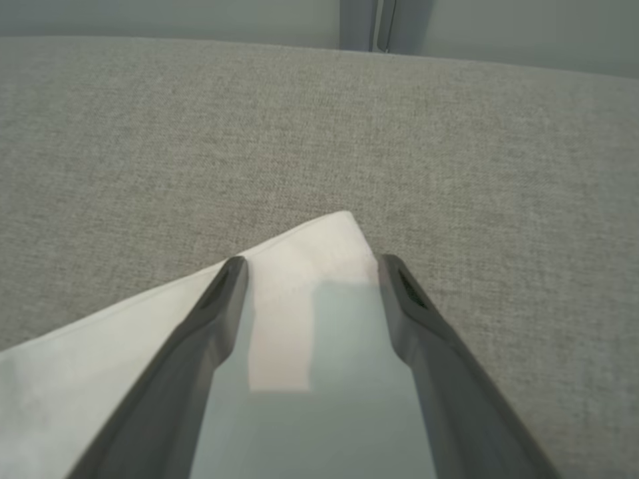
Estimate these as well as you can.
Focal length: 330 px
which of the surface at (373, 162) and the surface at (97, 328) does the camera see from farther away
Answer in JSON.
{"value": "surface at (373, 162)"}
Check: the surface at (457, 351) nearer than 9cm to camera? Answer in JSON.
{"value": true}
What's the z-distance of the surface at (128, 191) from the camera, in cm? Answer in JSON.
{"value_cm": 12}
the depth at the surface at (490, 305), in cm? Answer in JSON.
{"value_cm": 11}
